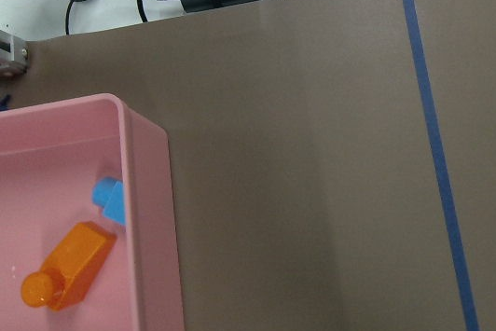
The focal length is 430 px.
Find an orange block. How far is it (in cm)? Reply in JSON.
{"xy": [61, 284], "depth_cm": 33.9}
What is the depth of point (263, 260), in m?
0.37
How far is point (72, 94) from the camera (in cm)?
41.8
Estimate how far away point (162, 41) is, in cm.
41.9
